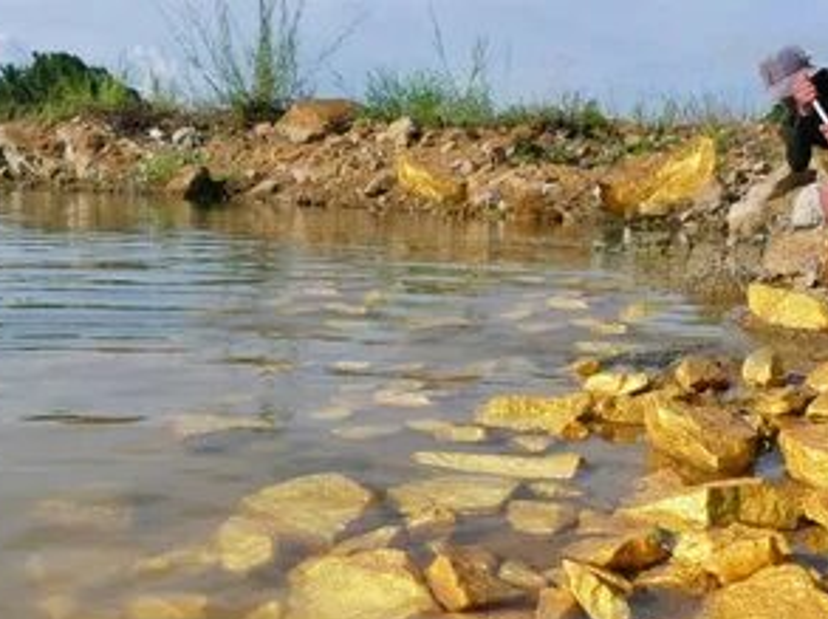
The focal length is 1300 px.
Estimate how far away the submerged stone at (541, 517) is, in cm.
293.0
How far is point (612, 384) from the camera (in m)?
4.031
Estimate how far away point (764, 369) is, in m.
4.266
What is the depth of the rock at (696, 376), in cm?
426.2
